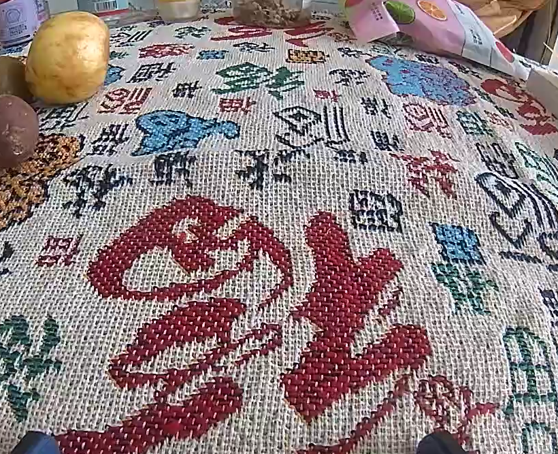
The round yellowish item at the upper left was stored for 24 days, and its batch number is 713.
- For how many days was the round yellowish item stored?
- It was stored for 24 days.
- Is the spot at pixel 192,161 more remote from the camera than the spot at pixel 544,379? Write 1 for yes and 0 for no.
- 1
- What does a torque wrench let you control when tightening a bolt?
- It lets you control how much twisting force is applied to the bolt.
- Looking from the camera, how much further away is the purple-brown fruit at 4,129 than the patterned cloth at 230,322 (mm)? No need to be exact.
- 40 mm
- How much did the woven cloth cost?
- Can't tell from the photo
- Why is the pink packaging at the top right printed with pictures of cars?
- It isn't printed with cars; the pink packaging shows pictures of fruit.
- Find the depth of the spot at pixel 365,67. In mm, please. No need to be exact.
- 315 mm
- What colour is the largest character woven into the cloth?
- Dark red
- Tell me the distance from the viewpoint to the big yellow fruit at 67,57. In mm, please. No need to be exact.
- 212 mm
